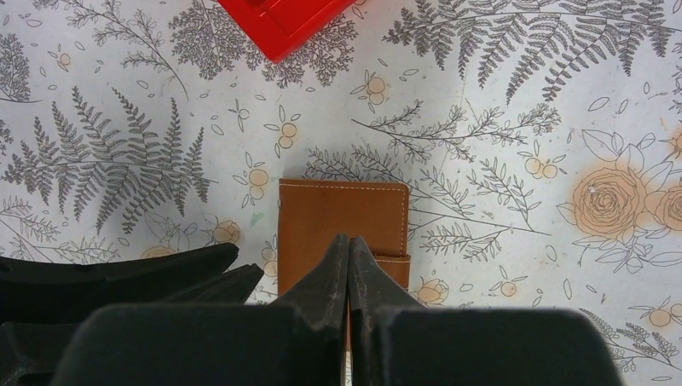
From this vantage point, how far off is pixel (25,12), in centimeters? roughly 25.4 cm
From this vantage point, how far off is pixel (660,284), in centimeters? roughly 21.0 cm
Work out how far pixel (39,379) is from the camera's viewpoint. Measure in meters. roughly 0.123 m
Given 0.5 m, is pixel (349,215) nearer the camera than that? yes
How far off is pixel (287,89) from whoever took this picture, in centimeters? roughly 23.3 cm
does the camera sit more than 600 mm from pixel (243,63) no
